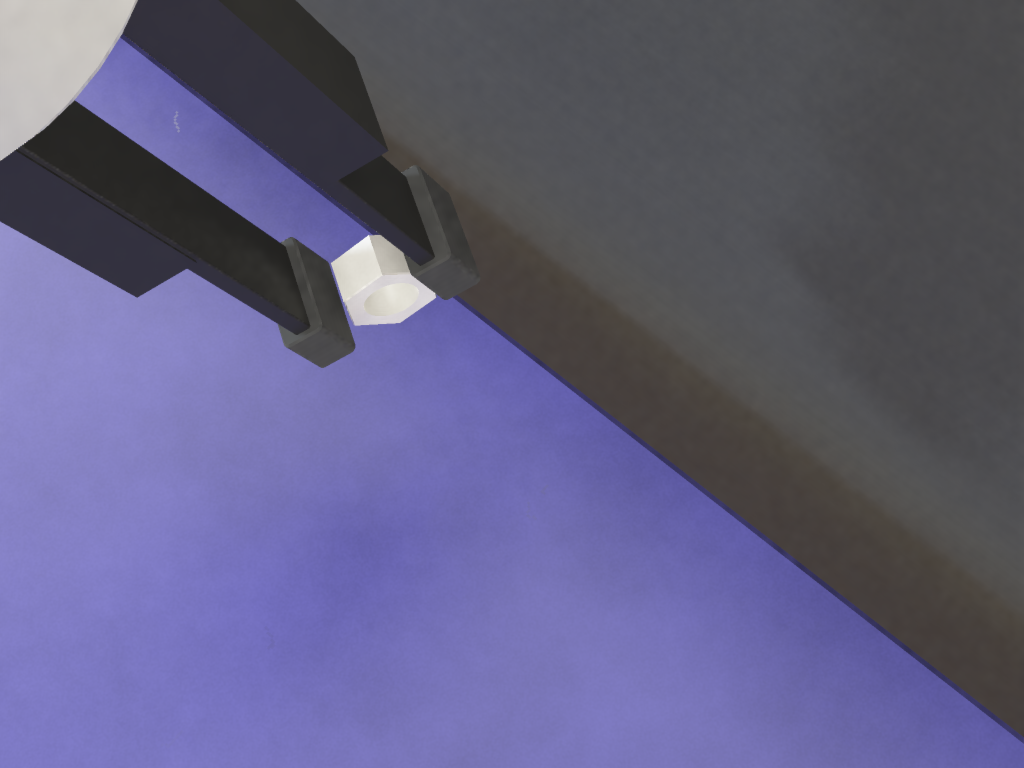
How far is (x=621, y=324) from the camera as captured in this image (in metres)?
0.462

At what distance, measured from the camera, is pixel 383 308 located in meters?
0.343

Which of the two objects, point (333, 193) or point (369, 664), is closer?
point (333, 193)

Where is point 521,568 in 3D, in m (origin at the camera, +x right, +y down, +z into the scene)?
(0.002, 0.048, 0.405)

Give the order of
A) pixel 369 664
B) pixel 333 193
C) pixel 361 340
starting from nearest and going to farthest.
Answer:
pixel 333 193, pixel 369 664, pixel 361 340

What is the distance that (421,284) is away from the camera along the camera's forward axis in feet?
1.102

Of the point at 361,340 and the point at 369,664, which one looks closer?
the point at 369,664

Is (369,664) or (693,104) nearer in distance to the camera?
(693,104)

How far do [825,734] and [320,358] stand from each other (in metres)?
0.160

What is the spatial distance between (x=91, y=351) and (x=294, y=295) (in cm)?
12.3

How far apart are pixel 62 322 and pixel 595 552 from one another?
0.159 m

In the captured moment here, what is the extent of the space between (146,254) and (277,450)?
0.454 feet

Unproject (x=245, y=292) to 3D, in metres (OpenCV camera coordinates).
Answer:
(-0.052, -0.018, 0.306)

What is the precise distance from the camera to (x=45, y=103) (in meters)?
0.207

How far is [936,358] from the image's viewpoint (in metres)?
0.348

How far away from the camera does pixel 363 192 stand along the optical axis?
11.59 inches

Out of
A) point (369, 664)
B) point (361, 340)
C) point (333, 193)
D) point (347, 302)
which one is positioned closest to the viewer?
point (333, 193)

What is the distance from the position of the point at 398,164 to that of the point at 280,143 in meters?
0.221

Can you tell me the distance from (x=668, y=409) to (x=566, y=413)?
0.077 meters

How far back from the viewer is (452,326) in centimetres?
42.9

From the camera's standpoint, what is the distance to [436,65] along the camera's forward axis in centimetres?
41.3

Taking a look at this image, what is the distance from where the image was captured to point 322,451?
0.416 metres

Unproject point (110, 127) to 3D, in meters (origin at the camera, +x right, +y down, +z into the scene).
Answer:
(-0.072, -0.046, 0.283)
